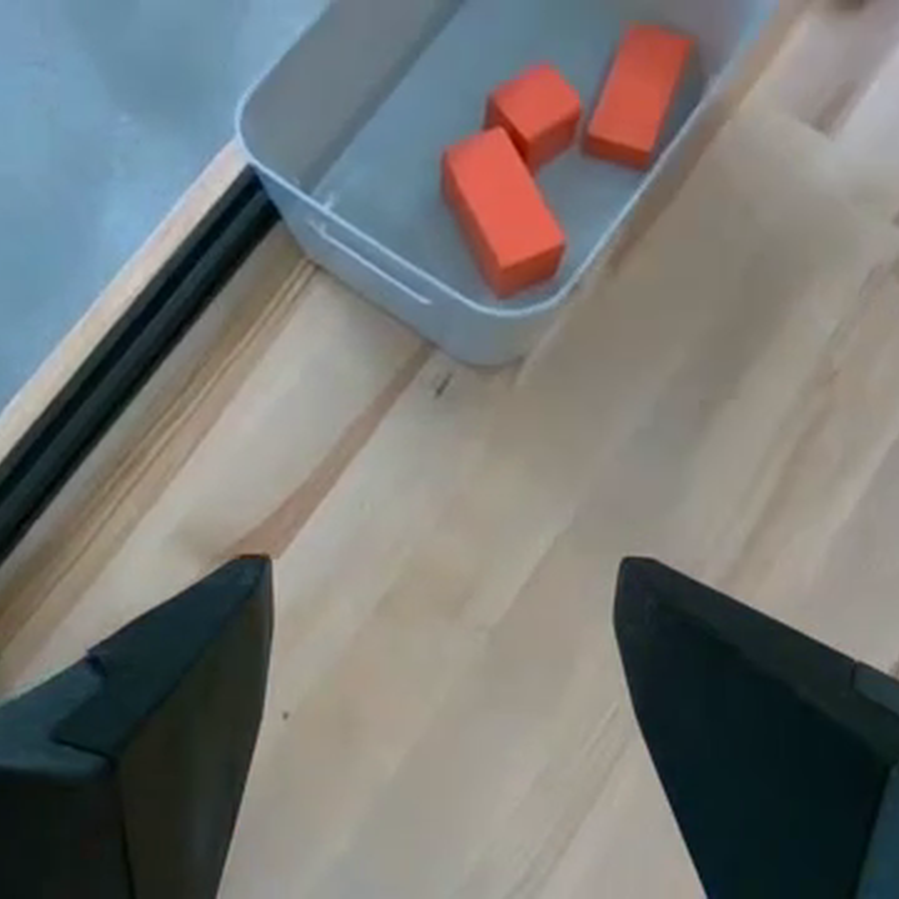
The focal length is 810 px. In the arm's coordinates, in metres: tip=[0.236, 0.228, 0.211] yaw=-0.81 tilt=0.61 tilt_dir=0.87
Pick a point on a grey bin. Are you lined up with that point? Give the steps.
Grey bin: at (365, 101)
Going straight down, the gripper lands at: (455, 645)
Offset right in the picture ≈ -0.035 m
Offset up in the picture ≈ 0.236 m
Picture right, in the arm's axes = (cos(yaw), sin(yaw)) = (cos(-0.81), sin(-0.81)) = (0.689, -0.724)
Picture up, in the arm's axes = (-sin(yaw), cos(yaw)) = (0.724, 0.689)
Move = offset right × picture right + offset up × picture up = -0.035 × (0.689, -0.724) + 0.236 × (0.724, 0.689) = (0.147, 0.188) m
Target = tip + move = (0.236, 0.228) + (0.147, 0.188) = (0.383, 0.416) m
Length of the move = √(0.147² + 0.188²) = 0.239 m
Lined up (within 0.02 m)? 0.239 ≥ 0.02, so no
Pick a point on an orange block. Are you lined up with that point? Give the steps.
Orange block: at (510, 225)
Going straight down, the gripper lands at: (455, 645)
Offset right in the picture ≈ 0.026 m
Offset up in the picture ≈ 0.163 m
Picture right, in the arm's axes = (cos(yaw), sin(yaw)) = (cos(-0.81), sin(-0.81)) = (0.689, -0.724)
Picture up, in the arm's axes = (-sin(yaw), cos(yaw)) = (0.724, 0.689)
Move = offset right × picture right + offset up × picture up = 0.026 × (0.689, -0.724) + 0.163 × (0.724, 0.689) = (0.136, 0.093) m
Target = tip + move = (0.236, 0.228) + (0.136, 0.093) = (0.372, 0.321) m
Length of the move = √(0.136² + 0.093²) = 0.165 m
Lined up (within 0.02 m)? 0.165 ≥ 0.02, so no
